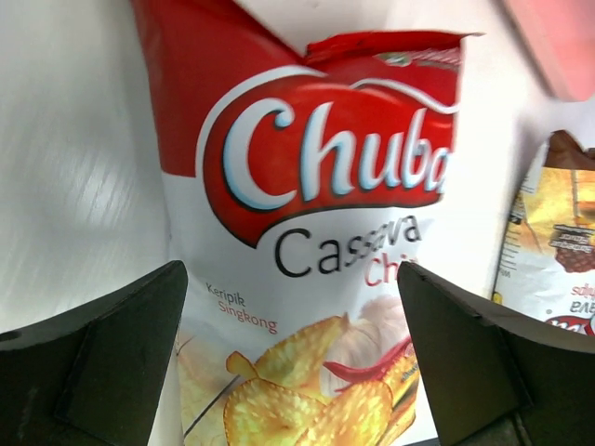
Q1. Relative to the camera, is the surface at (187, 381) nearer than the surface at (197, 29)? True or false?
A1. False.

Q2. Is the surface at (350, 23) at a shallower depth than the surface at (25, 157)? True or false?
A2. False.

Q3. When you look at this picture and think about how far things are from the camera, which would you say is nearer, the surface at (532, 182) or the surface at (143, 217)?
A3. The surface at (143, 217).

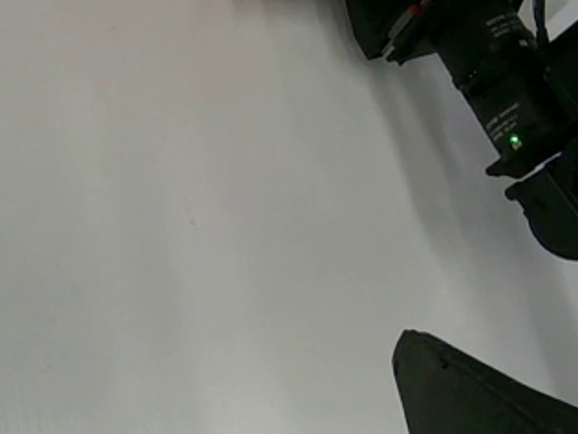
Q4. Relative to the camera, is the surface at (496, 83) nearer than the surface at (70, 213)? True or false?
A4. False.

Q5. Is the surface at (385, 30) at a shallower depth than the surface at (10, 312)? True or false?
A5. False.

